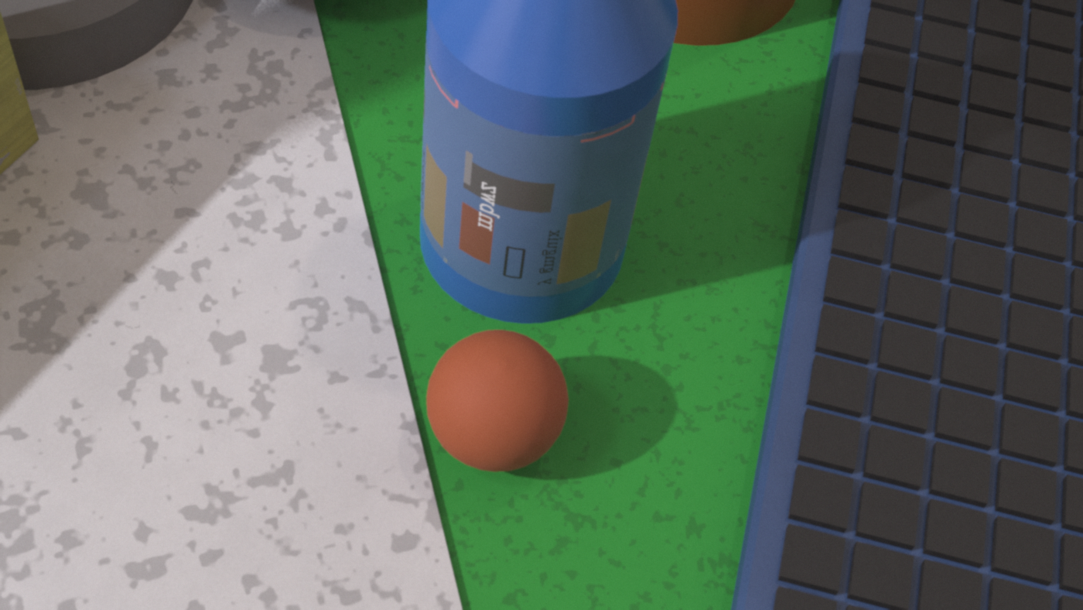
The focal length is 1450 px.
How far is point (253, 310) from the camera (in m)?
0.438
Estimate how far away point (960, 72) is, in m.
0.500
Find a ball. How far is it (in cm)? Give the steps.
Position in the image: (497, 400)
Edge pixels: (487, 470), (507, 330)
Span in the image = sqrt((507 - 487)^2 + (470 - 330)^2) = 141 px
True span: about 3.9 cm
Distance = focal length * true span / span in the image = 1450 * 3.9 / 141 = 40.1 cm
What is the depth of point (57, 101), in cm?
47.6
